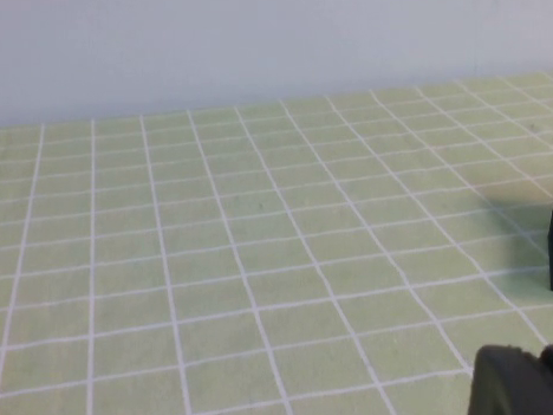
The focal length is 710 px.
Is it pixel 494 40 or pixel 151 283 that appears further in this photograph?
pixel 494 40

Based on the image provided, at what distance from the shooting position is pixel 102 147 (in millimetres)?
690

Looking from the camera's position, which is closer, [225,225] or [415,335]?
[415,335]

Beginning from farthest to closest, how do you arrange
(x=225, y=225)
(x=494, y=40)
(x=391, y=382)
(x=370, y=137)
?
1. (x=494, y=40)
2. (x=370, y=137)
3. (x=225, y=225)
4. (x=391, y=382)

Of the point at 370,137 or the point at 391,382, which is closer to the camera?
the point at 391,382

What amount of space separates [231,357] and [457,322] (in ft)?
0.45

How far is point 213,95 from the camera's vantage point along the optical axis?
30.52 inches

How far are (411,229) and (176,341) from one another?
0.20 m

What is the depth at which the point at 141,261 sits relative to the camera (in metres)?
0.50

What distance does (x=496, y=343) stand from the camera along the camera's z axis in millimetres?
413

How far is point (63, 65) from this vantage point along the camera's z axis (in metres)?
0.73

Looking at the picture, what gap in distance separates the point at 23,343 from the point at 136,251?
0.12 metres

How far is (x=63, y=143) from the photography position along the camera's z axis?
70.3 cm

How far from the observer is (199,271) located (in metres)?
0.49

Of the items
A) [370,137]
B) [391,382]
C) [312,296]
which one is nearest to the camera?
[391,382]

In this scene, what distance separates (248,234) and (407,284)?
0.419ft

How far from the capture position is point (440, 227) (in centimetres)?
53.1

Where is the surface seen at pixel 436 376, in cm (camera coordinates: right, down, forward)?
(8.7, 9.2, 38.9)

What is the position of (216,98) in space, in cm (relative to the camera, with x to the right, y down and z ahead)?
(-6.5, -11.8, 77.8)

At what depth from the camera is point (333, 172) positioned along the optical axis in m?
0.62

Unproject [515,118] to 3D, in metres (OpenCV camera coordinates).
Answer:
(0.233, -0.086, 0.714)

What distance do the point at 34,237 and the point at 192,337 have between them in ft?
0.61

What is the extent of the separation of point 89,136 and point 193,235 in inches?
9.43
